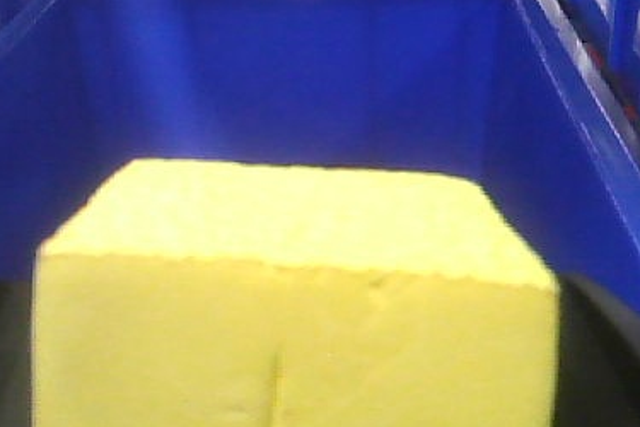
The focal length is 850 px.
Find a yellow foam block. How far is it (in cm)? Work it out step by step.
Location: (284, 354)
Opposite edges: (34, 351), (555, 351)
Size in the image = 555 - 34 = 521 px
Physical size ~ 5.0 cm
Distance = focal length * physical size / size in the image = 850 * 5.0 / 521 = 8.2 cm
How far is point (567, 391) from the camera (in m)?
0.094
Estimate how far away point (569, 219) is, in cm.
40.0
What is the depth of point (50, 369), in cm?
8.3
